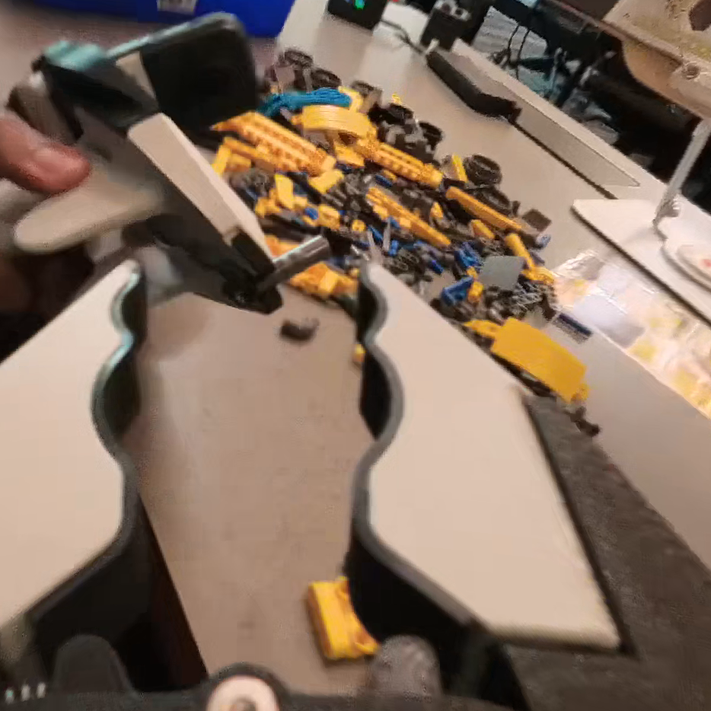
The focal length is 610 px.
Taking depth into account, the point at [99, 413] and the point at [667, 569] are 2.9 inches apart.
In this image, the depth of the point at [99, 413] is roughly 3.4 inches.
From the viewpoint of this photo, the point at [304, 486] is 9.7 inches away.
